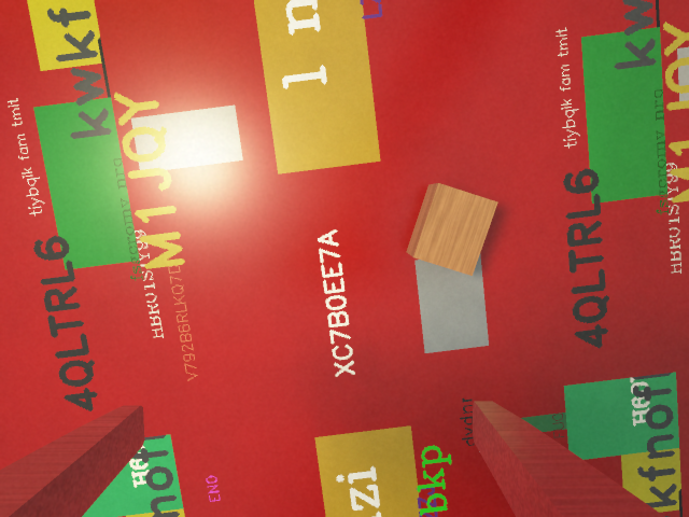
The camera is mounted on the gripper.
The block located at column 451, row 228 vs the spot at column 346, row 464, which is nearer the lens? Use a full sentence.
=> Measured from the camera, the closer of the block located at column 451, row 228 and the spot at column 346, row 464 is the block located at column 451, row 228.
Depth of the spot at column 186, row 27 from the viewer? Use a full sentence.
=> The scene depth at the spot at column 186, row 27 is 0.222 meters.
what depth is the spot at column 324, row 227 at
Use a full sentence.
=> The image puts the spot at column 324, row 227 at a depth of 0.233 meters.
What depth does the camera see the spot at column 50, row 137 at? Use a full sentence.
=> The scene depth at the spot at column 50, row 137 is 0.227 meters.
What is the depth value of the spot at column 407, row 448? Use a full sentence.
=> In this image, the depth of the spot at column 407, row 448 is roughly 0.246 meters.
What's the camera depth reading for the spot at column 401, row 408? Use a full sentence.
=> Along the camera's viewing axis, the spot at column 401, row 408 is 0.244 meters out.
Quick check: how far is the block located at column 451, row 228 from the spot at column 324, row 227? Use a full sentence.
=> The estimated distance from the spot at column 324, row 227 to the block located at column 451, row 228 is 0.061 meters.
The spot at column 265, row 499 — depth? Use a full sentence.
=> The z-distance from the camera to the spot at column 265, row 499 is 0.249 meters.
